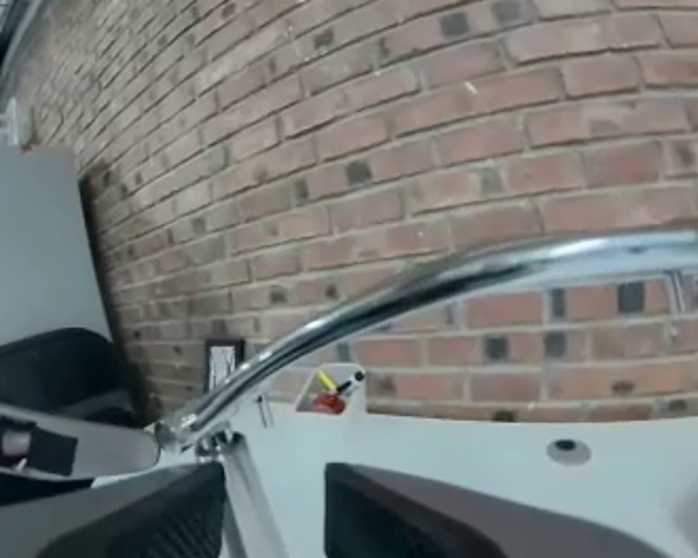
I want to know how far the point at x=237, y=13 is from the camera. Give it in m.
0.515 m
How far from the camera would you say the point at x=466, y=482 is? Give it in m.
0.347 m
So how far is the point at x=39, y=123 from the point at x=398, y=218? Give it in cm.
149.1 cm
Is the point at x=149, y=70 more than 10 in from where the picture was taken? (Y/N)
Y
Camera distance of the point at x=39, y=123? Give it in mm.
872 mm
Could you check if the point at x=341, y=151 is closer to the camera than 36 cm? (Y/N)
N
